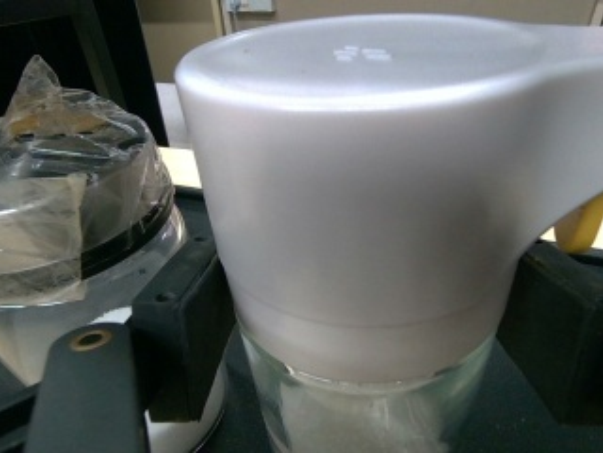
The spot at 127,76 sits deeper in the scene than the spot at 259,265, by 116.8 centimeters.
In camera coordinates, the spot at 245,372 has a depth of 16.9 centimeters.
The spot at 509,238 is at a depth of 5.1 centimeters.
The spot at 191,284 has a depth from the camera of 7.1 centimeters.
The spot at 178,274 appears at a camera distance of 7.5 centimeters.
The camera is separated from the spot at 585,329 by 6.2 centimeters.
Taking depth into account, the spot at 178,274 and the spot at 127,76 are 132.4 centimeters apart.
